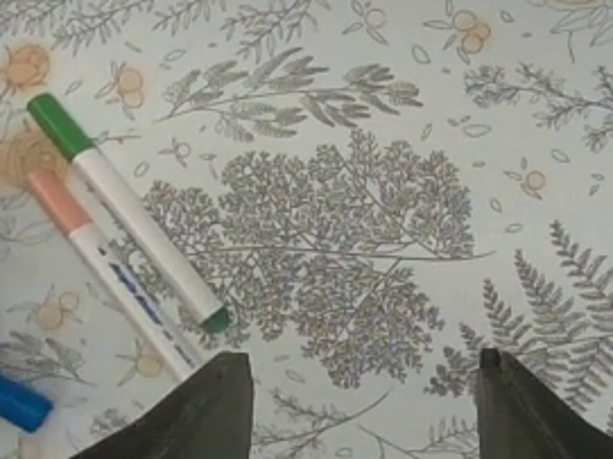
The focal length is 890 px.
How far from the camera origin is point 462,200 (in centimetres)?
36.9

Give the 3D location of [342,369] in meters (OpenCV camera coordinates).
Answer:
(0.016, 0.060, 0.377)

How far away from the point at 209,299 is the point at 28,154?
0.100 m

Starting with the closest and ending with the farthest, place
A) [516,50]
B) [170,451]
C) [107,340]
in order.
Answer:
[170,451] < [516,50] < [107,340]

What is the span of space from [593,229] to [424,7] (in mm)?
116

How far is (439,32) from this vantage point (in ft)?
1.207

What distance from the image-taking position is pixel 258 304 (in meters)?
0.380

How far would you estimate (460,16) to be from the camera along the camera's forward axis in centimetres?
36.7

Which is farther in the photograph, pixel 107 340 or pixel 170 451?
pixel 107 340

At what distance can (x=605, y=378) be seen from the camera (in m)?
0.365

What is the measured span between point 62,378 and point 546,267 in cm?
21.3

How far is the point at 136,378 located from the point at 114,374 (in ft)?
0.033

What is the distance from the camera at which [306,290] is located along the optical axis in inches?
14.87

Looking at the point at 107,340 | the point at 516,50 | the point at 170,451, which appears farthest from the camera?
the point at 107,340

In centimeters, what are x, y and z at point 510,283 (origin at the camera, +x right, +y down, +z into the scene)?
(8.6, 2.3, 36.8)

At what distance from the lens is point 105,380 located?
389 mm

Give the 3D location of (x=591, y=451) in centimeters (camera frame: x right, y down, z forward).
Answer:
(3.2, 2.5, 9.6)

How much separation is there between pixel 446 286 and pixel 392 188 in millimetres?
47

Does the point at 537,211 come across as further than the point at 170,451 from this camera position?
Yes

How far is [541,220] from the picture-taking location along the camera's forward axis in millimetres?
366

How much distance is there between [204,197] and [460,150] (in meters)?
0.109

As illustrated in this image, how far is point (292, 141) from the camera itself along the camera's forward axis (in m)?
0.376

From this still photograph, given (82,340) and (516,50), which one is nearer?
(516,50)
